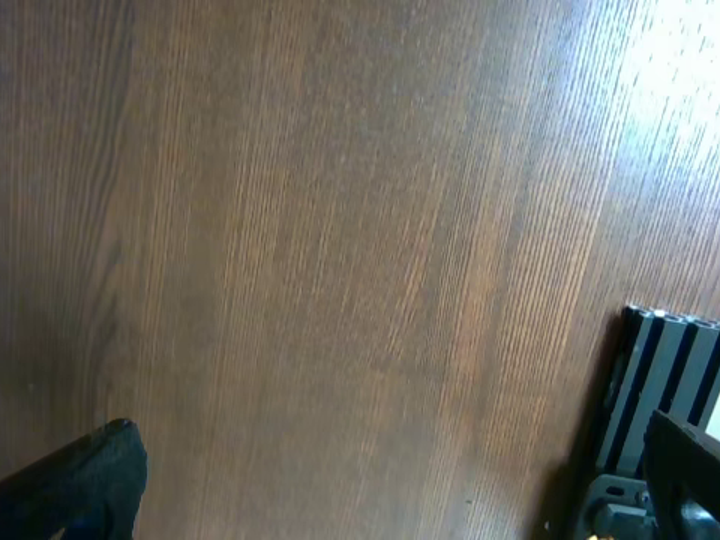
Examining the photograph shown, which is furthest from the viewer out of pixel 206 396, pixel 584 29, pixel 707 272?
pixel 206 396

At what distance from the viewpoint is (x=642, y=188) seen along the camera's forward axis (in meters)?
0.28

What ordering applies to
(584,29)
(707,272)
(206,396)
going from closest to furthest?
1. (584,29)
2. (707,272)
3. (206,396)

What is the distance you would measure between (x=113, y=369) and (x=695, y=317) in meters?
0.38

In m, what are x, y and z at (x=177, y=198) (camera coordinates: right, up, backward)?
(-0.113, 0.044, -0.305)

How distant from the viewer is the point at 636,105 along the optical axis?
0.27 m

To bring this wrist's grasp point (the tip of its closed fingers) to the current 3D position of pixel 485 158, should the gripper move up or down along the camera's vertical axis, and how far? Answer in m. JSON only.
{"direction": "up", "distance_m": 0.101}

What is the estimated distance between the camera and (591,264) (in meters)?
0.29

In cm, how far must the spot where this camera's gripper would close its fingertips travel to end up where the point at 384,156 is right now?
22.0

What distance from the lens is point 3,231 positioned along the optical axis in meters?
0.32

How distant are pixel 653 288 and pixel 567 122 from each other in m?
0.12

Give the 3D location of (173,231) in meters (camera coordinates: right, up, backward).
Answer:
(-0.117, 0.024, -0.310)

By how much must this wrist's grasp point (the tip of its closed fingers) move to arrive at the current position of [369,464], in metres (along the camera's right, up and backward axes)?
(0.004, -0.099, -0.240)

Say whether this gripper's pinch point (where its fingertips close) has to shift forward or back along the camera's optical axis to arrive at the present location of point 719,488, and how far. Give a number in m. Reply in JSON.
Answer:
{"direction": "back", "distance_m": 0.025}

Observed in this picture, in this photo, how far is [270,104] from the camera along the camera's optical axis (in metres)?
0.29

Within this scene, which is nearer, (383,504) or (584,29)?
(584,29)

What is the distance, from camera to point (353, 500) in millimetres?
343

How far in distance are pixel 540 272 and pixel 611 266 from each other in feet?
0.14

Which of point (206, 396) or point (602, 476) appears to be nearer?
point (602, 476)

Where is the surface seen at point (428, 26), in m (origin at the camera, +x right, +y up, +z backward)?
(0.039, 0.138, -0.272)

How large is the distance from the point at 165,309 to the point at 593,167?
28.1 centimetres

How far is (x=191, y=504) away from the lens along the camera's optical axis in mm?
353

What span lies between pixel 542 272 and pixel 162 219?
0.783 feet

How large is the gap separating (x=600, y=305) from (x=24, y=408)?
0.40 meters

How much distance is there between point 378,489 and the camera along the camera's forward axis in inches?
13.36

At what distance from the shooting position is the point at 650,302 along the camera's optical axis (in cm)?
29.6
